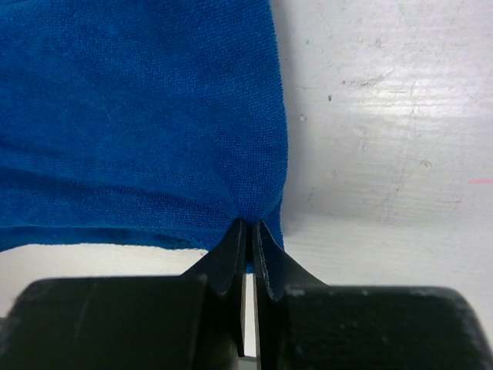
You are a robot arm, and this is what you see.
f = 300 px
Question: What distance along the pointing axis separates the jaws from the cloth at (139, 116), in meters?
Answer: 0.031 m

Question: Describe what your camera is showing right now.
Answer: A blue cloth lies on a pale, slightly shiny surface, with the black gripper fingers at its edge.

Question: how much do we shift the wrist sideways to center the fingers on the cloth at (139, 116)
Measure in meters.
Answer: 0.050 m to the left

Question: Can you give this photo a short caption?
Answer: Gripper at a blue cloth's edge

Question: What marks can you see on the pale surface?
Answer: Small dark specks and scuffs

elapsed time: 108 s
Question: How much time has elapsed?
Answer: 108 seconds have elapsed.

